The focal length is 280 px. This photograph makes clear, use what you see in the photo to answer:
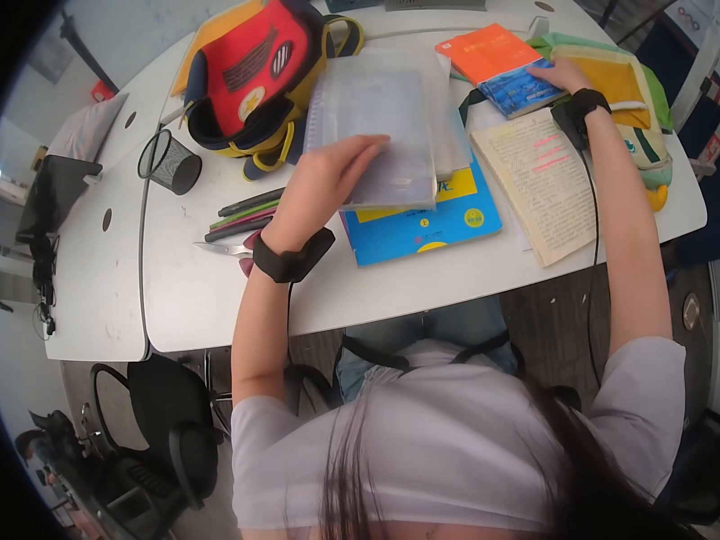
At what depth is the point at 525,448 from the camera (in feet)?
0.450

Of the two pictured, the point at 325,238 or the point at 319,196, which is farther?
the point at 325,238

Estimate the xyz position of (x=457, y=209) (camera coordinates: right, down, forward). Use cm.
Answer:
(11.5, -7.2, 31.0)

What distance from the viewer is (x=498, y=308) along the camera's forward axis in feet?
1.664

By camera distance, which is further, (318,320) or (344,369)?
(344,369)

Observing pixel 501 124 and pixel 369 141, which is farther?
pixel 501 124

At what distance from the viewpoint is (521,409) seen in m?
0.175

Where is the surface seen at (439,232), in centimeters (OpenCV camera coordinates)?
(9.1, -4.3, 31.1)

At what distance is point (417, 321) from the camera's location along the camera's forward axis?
579 millimetres

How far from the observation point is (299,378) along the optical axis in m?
0.486

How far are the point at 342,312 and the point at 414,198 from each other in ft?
0.518

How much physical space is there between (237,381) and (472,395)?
26.7cm

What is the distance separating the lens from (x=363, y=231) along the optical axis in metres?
0.331

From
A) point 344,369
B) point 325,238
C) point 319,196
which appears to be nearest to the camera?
point 319,196

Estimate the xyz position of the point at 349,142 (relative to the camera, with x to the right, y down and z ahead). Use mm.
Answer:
(-12, -114, 232)

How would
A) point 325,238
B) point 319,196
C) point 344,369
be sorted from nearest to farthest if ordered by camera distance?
point 319,196 → point 325,238 → point 344,369

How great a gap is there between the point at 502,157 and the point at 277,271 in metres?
0.312

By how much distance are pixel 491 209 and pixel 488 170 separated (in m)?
0.065

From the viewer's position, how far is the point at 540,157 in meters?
0.303

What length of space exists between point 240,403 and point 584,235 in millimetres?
476

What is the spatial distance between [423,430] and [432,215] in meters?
0.233

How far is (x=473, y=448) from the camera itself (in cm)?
15.5

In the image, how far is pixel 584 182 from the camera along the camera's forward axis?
11.12 inches
